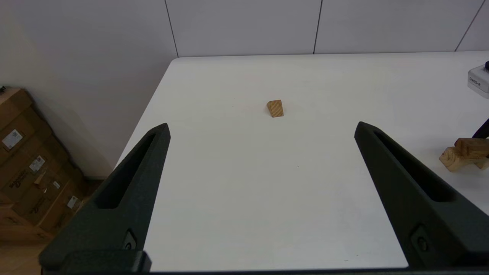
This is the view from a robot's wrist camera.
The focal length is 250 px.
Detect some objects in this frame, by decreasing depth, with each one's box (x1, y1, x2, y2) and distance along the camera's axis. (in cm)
1. brown cardboard box: [39, 181, 83, 235]; 113.3 cm
2. brown cardboard box: [0, 136, 68, 202]; 104.0 cm
3. brown cardboard box: [0, 225, 53, 241]; 101.2 cm
4. brown cardboard box: [12, 185, 60, 225]; 97.1 cm
5. brown cardboard box: [0, 108, 42, 165]; 88.4 cm
6. brown cardboard box: [0, 88, 32, 130]; 86.8 cm
7. brown cardboard box: [0, 122, 52, 203]; 86.3 cm
8. small wooden block: [267, 100, 284, 117]; 50.8 cm
9. small wooden block: [439, 147, 479, 172]; 38.8 cm
10. small wooden block: [455, 138, 489, 159]; 36.6 cm

